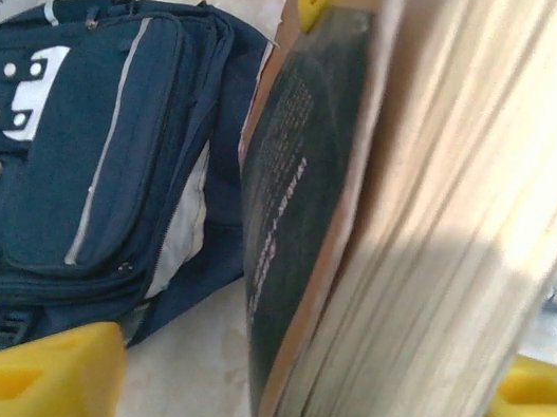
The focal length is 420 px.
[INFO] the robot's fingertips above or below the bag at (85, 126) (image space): below
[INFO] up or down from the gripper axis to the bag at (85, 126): down
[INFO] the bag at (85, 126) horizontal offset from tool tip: 15.5 centimeters left
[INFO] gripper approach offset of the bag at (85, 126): 28.5 centimeters
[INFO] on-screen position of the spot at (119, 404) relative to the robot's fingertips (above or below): below
